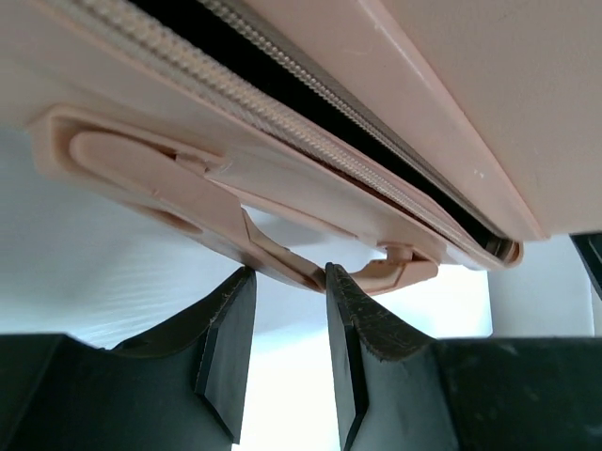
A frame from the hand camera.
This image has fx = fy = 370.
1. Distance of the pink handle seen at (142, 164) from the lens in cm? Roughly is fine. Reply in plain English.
It's 10 centimeters away.
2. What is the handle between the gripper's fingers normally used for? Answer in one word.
Carrying
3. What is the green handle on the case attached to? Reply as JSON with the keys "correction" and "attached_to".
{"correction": "The handle is pink, not green", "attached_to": "the side of the case, next to the zip"}
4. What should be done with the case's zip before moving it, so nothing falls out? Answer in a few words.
Zip it fully closed
